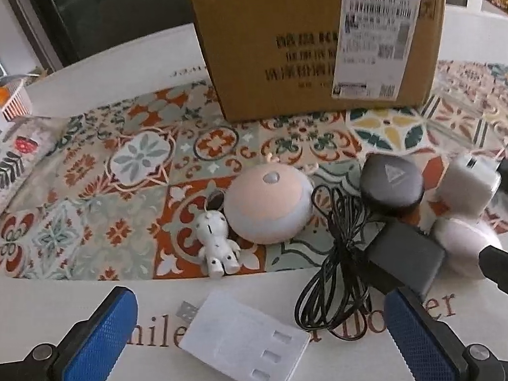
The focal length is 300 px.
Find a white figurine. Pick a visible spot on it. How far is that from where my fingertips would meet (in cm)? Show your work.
Where the fingertips would meet: at (259, 282), depth ~ 13.1 cm
White figurine: at (221, 252), depth ~ 21.4 cm
Ahead = object depth - fingertip depth = 21.4 - 13.1 = 8.3 cm
Right of the fingertips ~ -2.8 cm
Down from the fingertips ~ 0.0 cm
Distance = sqrt(ahead**2 + right**2 + down**2) = sqrt(8.3**2 + (-2.8)**2 + 0.0**2) = 8.8 cm
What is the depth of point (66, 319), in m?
0.216
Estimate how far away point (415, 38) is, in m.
0.226
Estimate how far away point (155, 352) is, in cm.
19.3
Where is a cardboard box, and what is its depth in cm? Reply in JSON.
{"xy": [267, 18], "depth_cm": 22.1}
